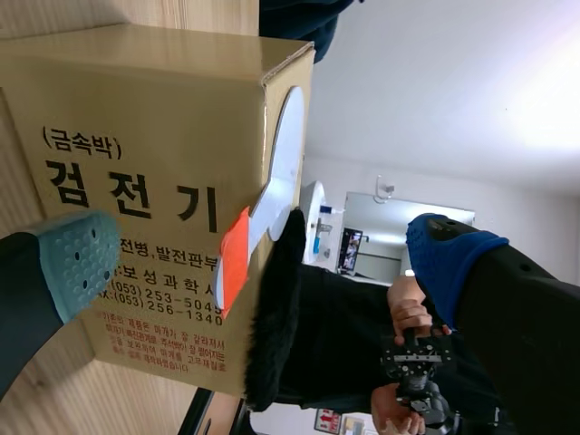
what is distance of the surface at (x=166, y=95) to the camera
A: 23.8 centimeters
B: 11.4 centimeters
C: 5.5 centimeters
B
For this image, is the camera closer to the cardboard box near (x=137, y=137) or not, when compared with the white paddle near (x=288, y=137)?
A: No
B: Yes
B
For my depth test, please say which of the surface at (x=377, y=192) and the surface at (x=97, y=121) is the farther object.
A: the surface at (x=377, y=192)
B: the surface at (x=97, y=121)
A
